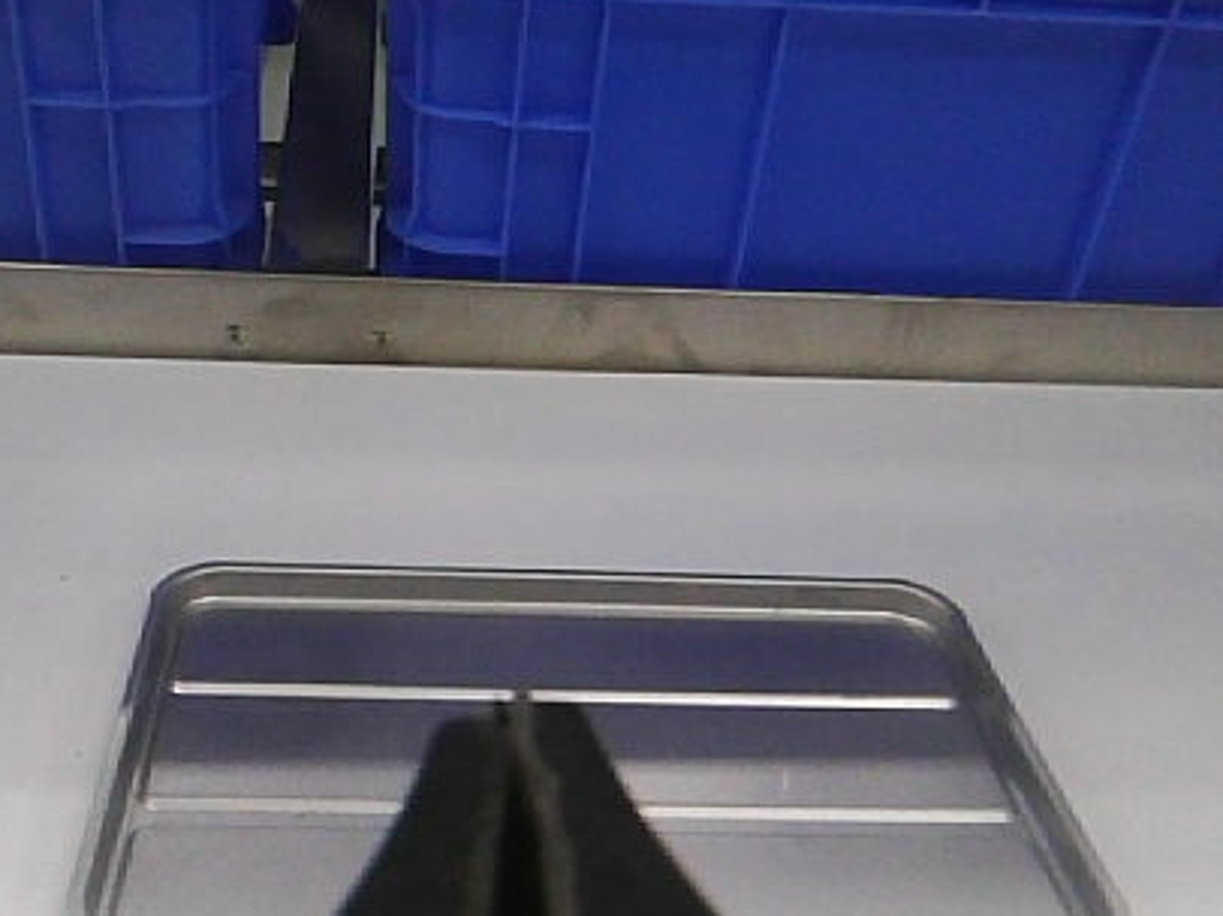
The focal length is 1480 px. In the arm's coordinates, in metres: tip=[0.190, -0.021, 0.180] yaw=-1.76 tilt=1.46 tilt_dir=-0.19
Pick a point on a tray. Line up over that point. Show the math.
Tray: at (736, 754)
Where the gripper would land: below the image
Error right in the image ≈ 0.065 m
Error up in the image ≈ 0.221 m
Image right, in the arm's axes = (cos(yaw), sin(yaw)) = (cos(-1.76), sin(-1.76)) = (-0.188, -0.982)
Image up, in the arm's axes = (-sin(yaw), cos(yaw)) = (0.982, -0.188)
Move = error right · image right + error up · image up = 0.065 · (-0.188, -0.982) + 0.221 · (0.982, -0.188) = (0.205, -0.105) m
Target = tip + move = (0.190, -0.021) + (0.205, -0.105) = (0.395, -0.126) m
Length of the move = √(0.205² + (-0.105)²) = 0.230 m
Already lined up (within 0.02 m)? 0.230 ≥ 0.02, so no
